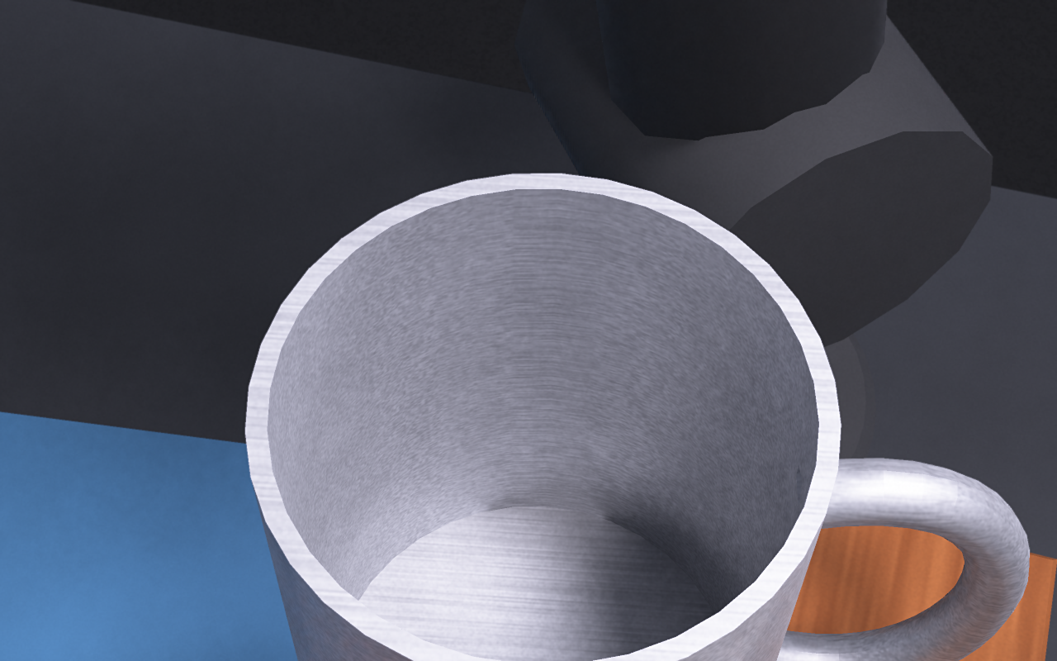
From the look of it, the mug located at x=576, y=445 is 32 centimetres from the camera.
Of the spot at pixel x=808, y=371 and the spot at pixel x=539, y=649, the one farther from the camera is the spot at pixel x=539, y=649.
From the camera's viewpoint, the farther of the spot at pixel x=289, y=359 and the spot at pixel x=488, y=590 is the spot at pixel x=488, y=590.
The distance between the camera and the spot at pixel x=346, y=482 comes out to 30 centimetres.
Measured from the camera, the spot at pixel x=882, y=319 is 62 centimetres away.
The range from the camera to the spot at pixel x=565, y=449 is 33 centimetres.
